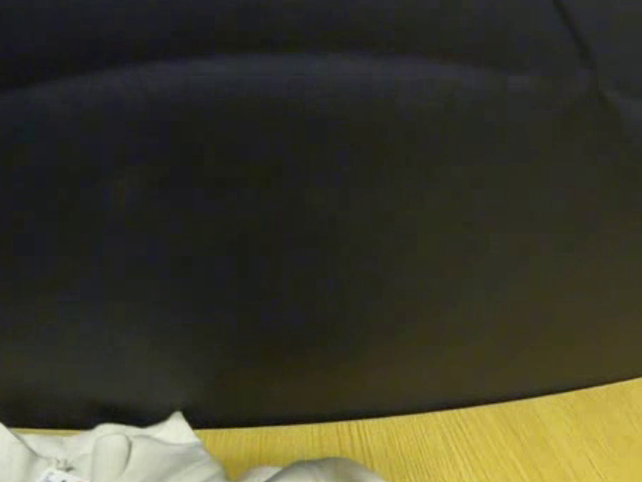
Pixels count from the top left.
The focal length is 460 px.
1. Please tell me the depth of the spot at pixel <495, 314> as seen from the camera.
about 23.0 cm
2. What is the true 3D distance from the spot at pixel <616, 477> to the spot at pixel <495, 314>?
about 14.3 cm
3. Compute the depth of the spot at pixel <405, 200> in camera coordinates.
about 18.6 cm
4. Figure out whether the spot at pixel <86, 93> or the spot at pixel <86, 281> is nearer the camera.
the spot at pixel <86, 93>
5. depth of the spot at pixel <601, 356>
about 26.7 cm
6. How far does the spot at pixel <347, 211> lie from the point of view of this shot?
about 18.6 cm
